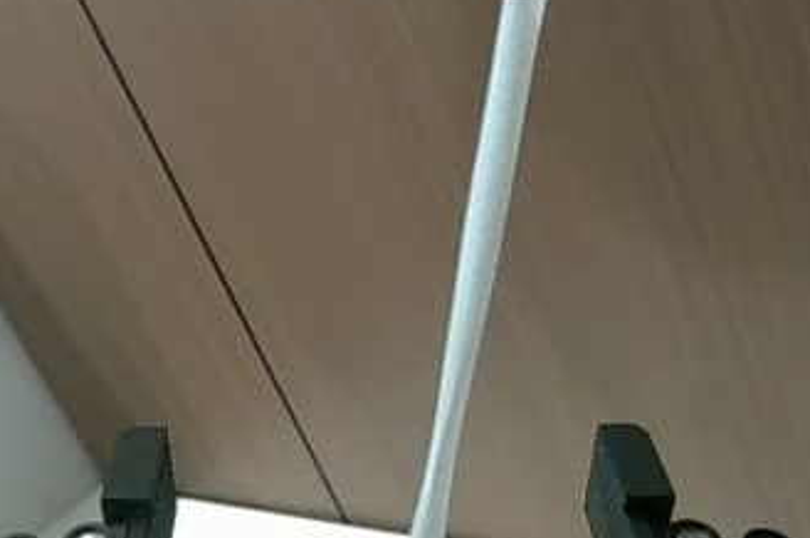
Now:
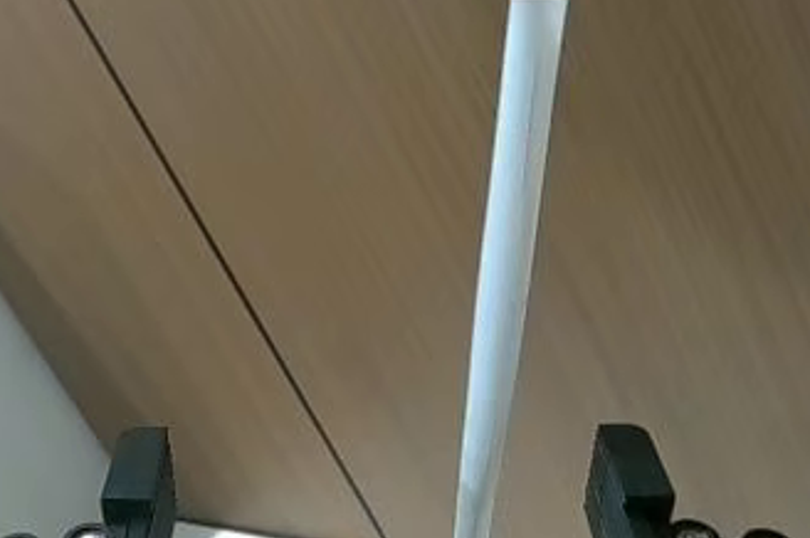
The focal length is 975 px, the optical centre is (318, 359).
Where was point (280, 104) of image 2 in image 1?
[269, 90]
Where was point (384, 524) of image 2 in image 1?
[338, 491]
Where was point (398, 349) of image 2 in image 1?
[364, 322]
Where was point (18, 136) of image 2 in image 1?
[8, 111]
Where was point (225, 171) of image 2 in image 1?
[212, 151]
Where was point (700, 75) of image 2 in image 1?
[646, 80]
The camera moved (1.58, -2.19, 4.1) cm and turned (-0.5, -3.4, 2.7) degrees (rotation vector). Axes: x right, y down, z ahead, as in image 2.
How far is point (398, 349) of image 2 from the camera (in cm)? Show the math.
Same point in image 1: (364, 322)
Lens distortion: small
Without the rotation = (364, 322) rotated by (0.5, 3.4, -2.7) degrees = (420, 310)
Shift in y = 310 - 349 = -39 px
Pixels from centre = 310 - 359 = -49 px
Depth = (focal length * move down - pixels from centre * move ahead) / shift = (975 * (-2.19) - (-49) * 4.1) / (-39) = (-2135.25 - (-200.9)) / (-39) = -1934.35 / (-39) = 49.6 cm
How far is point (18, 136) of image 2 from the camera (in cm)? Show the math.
Same point in image 1: (8, 111)
Lens distortion: small
Without the rotation = (8, 111) rotated by (0.5, 3.4, -2.7) degrees = (59, 120)
Shift in x = 59 - 18 = 41 px
Pixels from centre = 59 - 318 = -259 px
Depth = (focal length * move right - pixels from centre * move ahead) / shift = (975 * 1.58 - (-259) * 4.1) / 41 = (1540.5 - (-1061.9)) / 41 = 2602.4 / 41 = 63.5 cm
